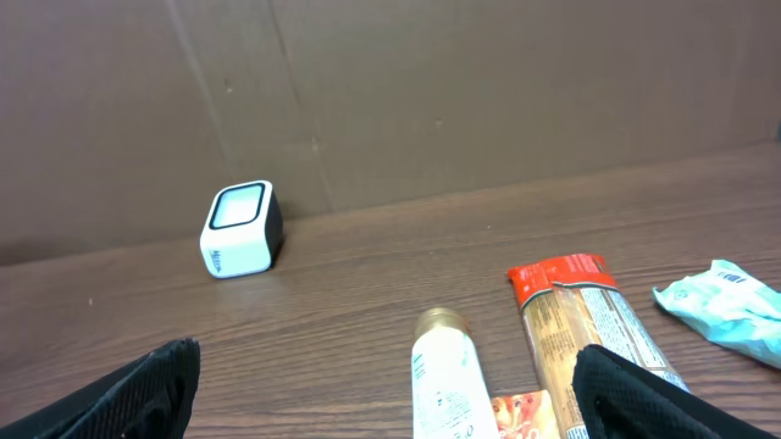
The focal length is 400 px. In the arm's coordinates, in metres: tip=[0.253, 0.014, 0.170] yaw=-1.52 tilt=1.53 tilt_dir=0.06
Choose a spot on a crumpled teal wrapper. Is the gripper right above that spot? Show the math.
Crumpled teal wrapper: pixel (726, 310)
Where the gripper would land: below the image
Offset right in the image ≈ 0.213 m
Offset up in the image ≈ 0.151 m
Image right, in the arm's axes = (cos(yaw), sin(yaw)) = (cos(-1.52), sin(-1.52)) = (0.051, -0.999)
Image up, in the arm's axes = (-sin(yaw), cos(yaw)) = (0.999, 0.051)
Move = offset right × image right + offset up × image up = 0.213 × (0.051, -0.999) + 0.151 × (0.999, 0.051) = (0.162, -0.205) m
New position = tip + move = (0.253, 0.014) + (0.162, -0.205) = (0.415, -0.191) m
Distance to move = √(0.162² + (-0.205)²) = 0.261 m
Lined up (within 0.02 m)? 0.261 ≥ 0.02, so no
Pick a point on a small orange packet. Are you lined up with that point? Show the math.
Small orange packet: pixel (525, 416)
Where the gripper would land: below the image
Offset right in the image ≈ 0.053 m
Offset up in the image ≈ 0.089 m
Image right, in the arm's axes = (cos(yaw), sin(yaw)) = (cos(-1.52), sin(-1.52)) = (0.051, -0.999)
Image up, in the arm's axes = (-sin(yaw), cos(yaw)) = (0.999, 0.051)
Move = offset right × image right + offset up × image up = 0.053 × (0.051, -0.999) + 0.089 × (0.999, 0.051) = (0.092, -0.048) m
New position = tip + move = (0.253, 0.014) + (0.092, -0.048) = (0.345, -0.034) m
Distance to move = √(0.092² + (-0.048)²) = 0.104 m
Lined up (within 0.02 m)? 0.104 ≥ 0.02, so no
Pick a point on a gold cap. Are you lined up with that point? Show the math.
Gold cap: pixel (441, 321)
Where the gripper would land: below the image
Offset right in the image ≈ 0.012 m
Offset up in the image ≈ 0.160 m
Image right, in the arm's axes = (cos(yaw), sin(yaw)) = (cos(-1.52), sin(-1.52)) = (0.051, -0.999)
Image up, in the arm's axes = (-sin(yaw), cos(yaw)) = (0.999, 0.051)
Move = offset right × image right + offset up × image up = 0.012 × (0.051, -0.999) + 0.160 × (0.999, 0.051) = (0.160, -0.004) m
New position = tip + move = (0.253, 0.014) + (0.160, -0.004) = (0.413, 0.010) m
Distance to move = √(0.160² + (-0.004)²) = 0.160 m
Lined up (within 0.02 m)? 0.160 ≥ 0.02, so no
